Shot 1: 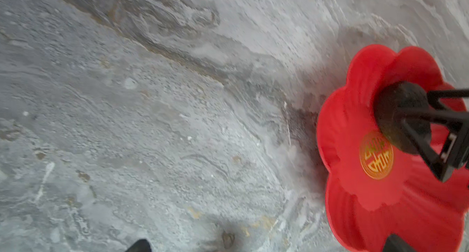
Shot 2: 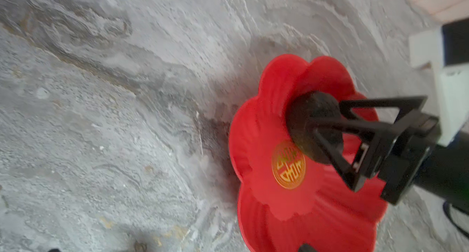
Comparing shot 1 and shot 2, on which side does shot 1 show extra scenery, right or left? left
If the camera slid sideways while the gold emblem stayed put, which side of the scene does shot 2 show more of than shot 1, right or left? right
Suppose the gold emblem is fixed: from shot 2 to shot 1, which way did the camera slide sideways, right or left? left
